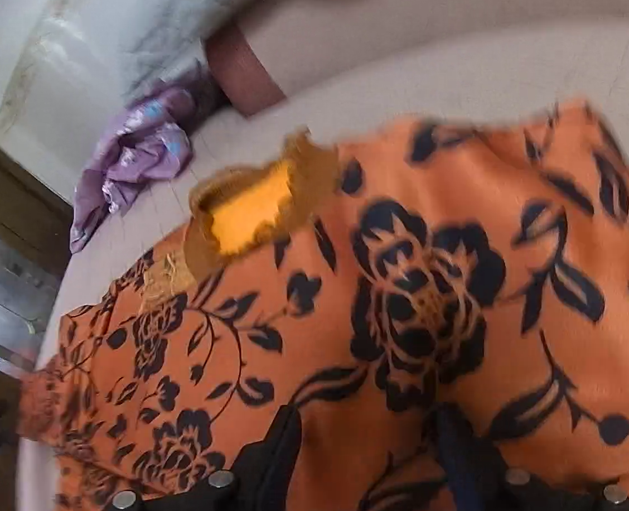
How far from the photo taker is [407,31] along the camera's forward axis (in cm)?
33.2

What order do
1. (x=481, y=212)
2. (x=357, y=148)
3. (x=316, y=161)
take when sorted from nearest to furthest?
(x=481, y=212) < (x=357, y=148) < (x=316, y=161)

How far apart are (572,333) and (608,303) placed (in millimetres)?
16

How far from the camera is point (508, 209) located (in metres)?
0.110

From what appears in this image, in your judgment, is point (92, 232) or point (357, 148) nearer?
point (357, 148)

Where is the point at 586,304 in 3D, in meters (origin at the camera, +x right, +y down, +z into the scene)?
(0.085, 0.012, 0.083)

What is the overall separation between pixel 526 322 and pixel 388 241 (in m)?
0.059

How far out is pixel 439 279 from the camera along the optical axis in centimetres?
11.9

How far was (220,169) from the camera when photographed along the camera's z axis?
1.228 feet

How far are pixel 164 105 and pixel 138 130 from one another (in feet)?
0.158

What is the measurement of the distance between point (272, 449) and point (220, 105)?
558mm

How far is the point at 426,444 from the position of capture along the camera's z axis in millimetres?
96

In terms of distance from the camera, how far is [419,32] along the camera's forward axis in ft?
1.077

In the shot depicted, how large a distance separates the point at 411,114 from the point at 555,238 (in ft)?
0.567

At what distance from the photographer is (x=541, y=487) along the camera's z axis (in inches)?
2.07

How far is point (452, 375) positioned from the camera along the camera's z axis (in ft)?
0.347

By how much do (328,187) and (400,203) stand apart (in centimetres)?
8.6

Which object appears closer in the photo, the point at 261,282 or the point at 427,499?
the point at 427,499

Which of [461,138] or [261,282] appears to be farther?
[261,282]

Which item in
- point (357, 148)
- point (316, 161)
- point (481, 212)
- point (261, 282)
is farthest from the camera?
point (316, 161)

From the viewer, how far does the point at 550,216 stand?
0.101 m

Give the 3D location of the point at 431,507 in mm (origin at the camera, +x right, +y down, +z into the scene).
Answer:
(35, 79, 82)

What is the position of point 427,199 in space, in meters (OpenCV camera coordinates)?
(0.042, -0.022, 0.126)
